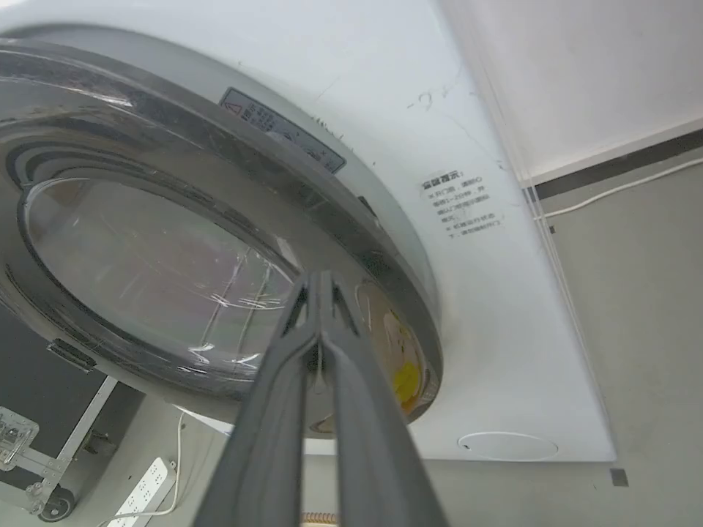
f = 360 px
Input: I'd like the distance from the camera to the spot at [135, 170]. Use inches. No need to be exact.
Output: 6in
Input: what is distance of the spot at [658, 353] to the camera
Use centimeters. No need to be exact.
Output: 53cm
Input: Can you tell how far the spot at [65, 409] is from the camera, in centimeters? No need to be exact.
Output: 92cm
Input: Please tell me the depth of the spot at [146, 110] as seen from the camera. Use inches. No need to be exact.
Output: 5in
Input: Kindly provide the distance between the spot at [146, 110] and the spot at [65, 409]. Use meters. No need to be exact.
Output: 1.18m
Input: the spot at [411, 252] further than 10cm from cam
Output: yep
